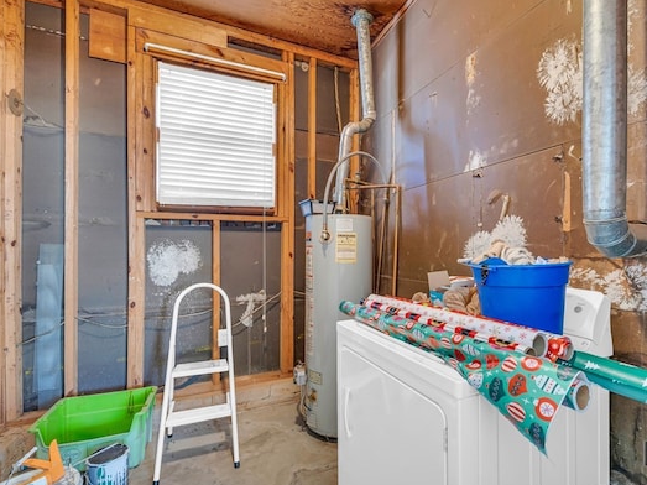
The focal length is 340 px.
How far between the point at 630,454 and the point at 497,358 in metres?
0.71

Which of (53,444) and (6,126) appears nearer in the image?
(53,444)

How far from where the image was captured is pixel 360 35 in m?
2.29

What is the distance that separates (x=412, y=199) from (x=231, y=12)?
5.56 ft

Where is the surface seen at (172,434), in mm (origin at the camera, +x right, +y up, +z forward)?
(-867, -1118, 2074)

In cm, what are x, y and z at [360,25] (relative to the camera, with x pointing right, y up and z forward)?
(25, 143, 227)

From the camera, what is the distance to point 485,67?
58.3 inches

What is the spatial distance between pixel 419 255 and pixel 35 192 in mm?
2253

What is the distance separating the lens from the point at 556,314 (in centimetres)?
88

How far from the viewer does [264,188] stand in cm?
252

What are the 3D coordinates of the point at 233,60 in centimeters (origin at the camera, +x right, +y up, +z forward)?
(-61, 125, 242)

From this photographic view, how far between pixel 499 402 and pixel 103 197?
240 centimetres

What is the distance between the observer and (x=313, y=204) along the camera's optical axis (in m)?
2.02

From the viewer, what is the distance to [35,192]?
212cm

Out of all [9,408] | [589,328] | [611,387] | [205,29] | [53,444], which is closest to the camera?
[611,387]

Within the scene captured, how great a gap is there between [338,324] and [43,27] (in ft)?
8.06

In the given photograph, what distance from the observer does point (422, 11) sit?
1.94m

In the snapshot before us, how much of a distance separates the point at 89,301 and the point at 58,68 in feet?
4.58

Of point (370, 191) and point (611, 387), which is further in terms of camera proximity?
point (370, 191)

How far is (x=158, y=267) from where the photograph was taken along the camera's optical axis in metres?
2.33

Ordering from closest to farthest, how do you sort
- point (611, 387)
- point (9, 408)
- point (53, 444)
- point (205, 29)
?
point (611, 387)
point (53, 444)
point (9, 408)
point (205, 29)

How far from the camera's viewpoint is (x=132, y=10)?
7.35 feet

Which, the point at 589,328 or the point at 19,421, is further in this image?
the point at 19,421
